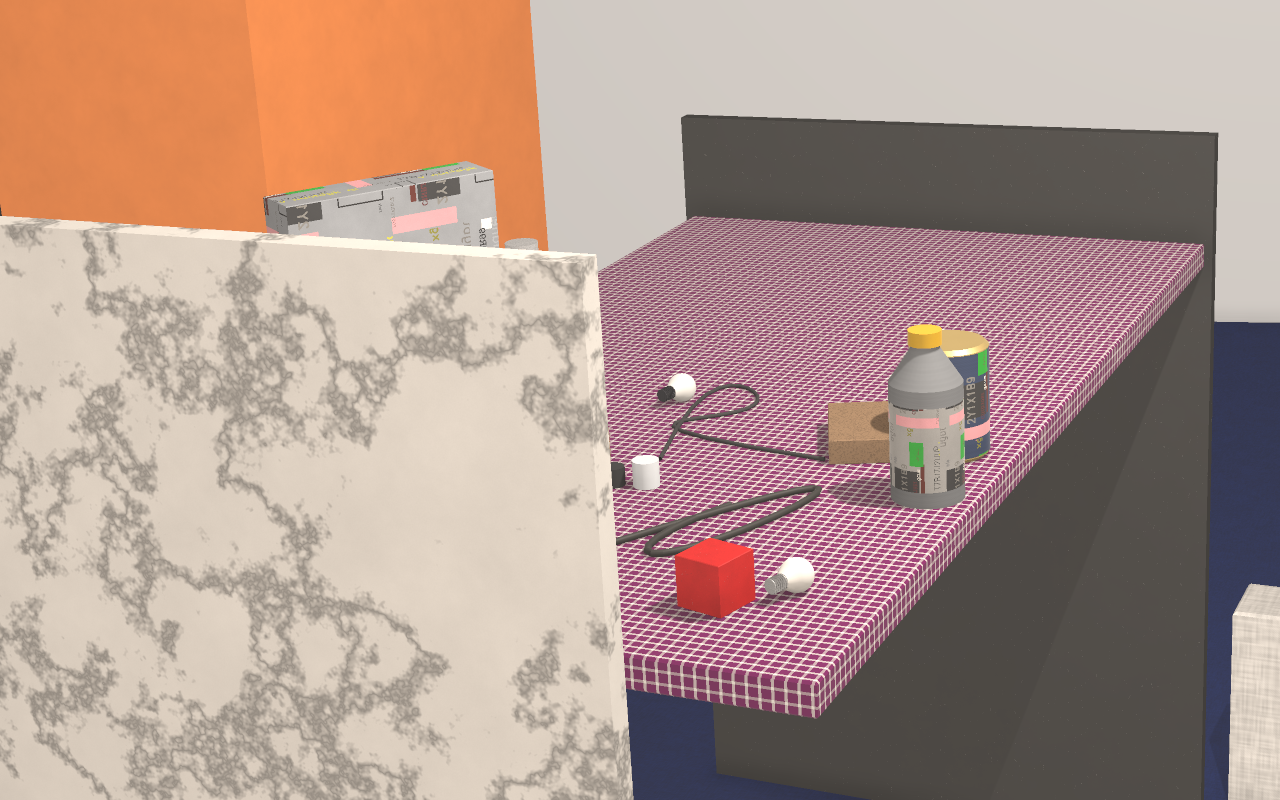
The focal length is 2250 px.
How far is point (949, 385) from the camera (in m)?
1.950
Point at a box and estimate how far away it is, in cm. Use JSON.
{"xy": [858, 432], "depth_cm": 211.0}
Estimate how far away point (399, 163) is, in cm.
309.9
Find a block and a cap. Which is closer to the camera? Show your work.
Block: at (715, 577), depth ≈ 177.3 cm
Cap: at (646, 472), depth ≈ 206.0 cm
Depths: 177.3 < 206.0
Closer: block
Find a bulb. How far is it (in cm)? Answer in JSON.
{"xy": [791, 577], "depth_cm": 180.4}
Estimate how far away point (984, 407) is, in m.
2.076
